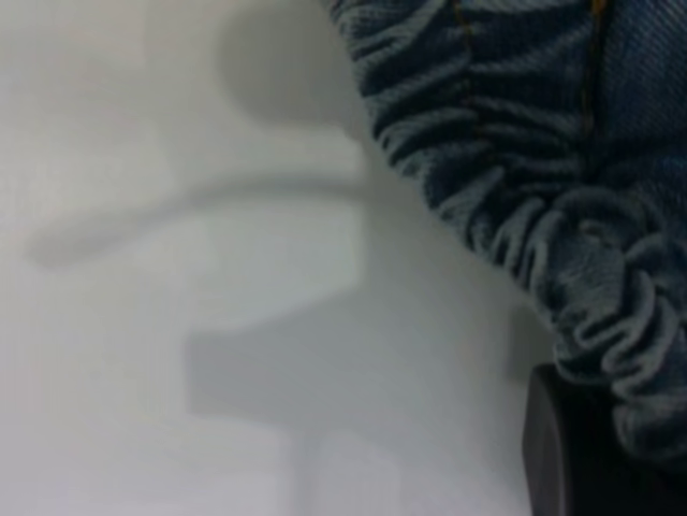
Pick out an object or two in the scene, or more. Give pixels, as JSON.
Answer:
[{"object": "bunched elastic", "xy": [559, 247]}]

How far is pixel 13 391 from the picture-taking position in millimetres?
172

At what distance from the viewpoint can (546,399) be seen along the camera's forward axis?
116mm

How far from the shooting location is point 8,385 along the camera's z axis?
0.172 metres
